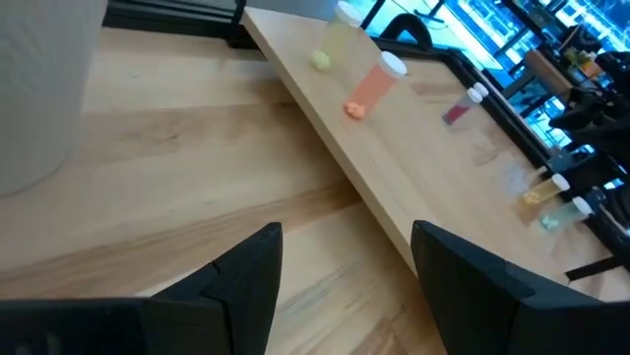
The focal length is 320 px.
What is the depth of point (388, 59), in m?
0.263
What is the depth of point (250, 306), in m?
0.072
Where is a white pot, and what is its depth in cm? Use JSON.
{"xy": [49, 28], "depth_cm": 12.2}
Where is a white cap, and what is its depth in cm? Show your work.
Position in the image: (390, 63)
Edges: (380, 56), (405, 74)
Size in the image = √((405 - 380)² + (74 - 56)²) = 31 px
Physical size ≈ 2.5 cm
Depth = focal length × physical size / size in the image = 320 × 2.5 / 31 = 25.8 cm
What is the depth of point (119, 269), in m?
0.179
